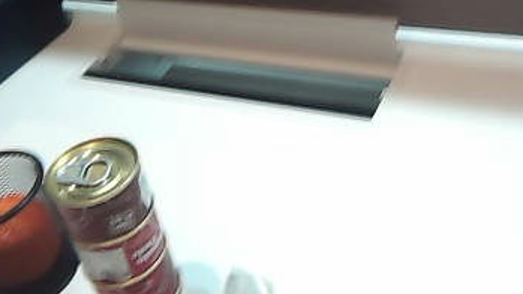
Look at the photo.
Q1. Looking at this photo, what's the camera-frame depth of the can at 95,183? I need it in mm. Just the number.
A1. 392

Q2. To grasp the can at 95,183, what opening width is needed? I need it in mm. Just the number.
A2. 49

